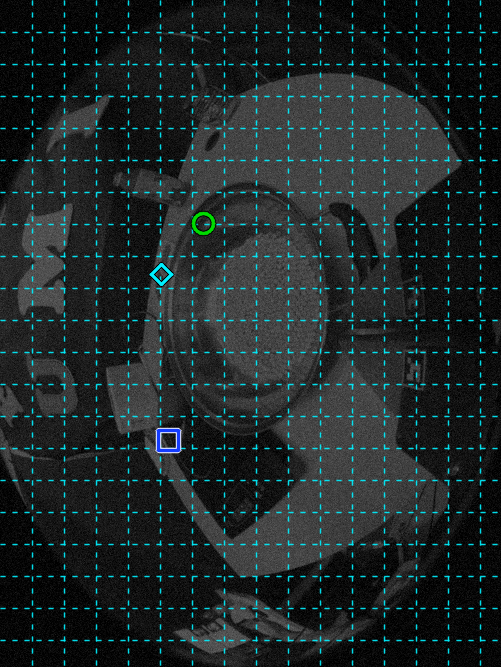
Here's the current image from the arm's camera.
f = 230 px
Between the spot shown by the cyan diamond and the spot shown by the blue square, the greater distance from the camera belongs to the spot shown by the cyan diamond.
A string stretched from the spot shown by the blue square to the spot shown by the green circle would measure 43.7 cm.
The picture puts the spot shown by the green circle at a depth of 26.4 cm.
